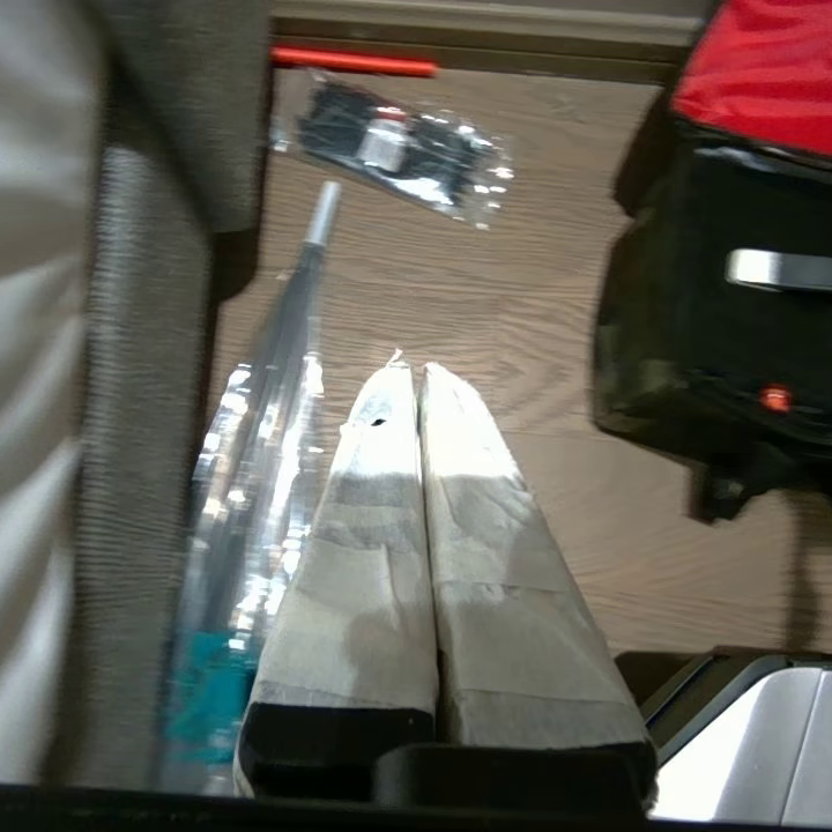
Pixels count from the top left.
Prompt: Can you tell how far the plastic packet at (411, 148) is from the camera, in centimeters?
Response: Roughly 72.6 centimeters.

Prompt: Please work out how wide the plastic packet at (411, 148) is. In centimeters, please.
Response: Around 8.8 centimeters across.

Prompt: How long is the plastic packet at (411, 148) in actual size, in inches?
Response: Looks like 9.5 inches.

